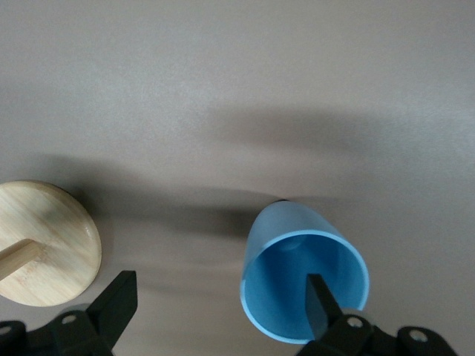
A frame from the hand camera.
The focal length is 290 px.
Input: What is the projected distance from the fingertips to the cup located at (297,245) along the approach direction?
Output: 0.114m
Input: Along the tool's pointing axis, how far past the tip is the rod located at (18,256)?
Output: 0.088m
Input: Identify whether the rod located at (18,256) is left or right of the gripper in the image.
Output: left
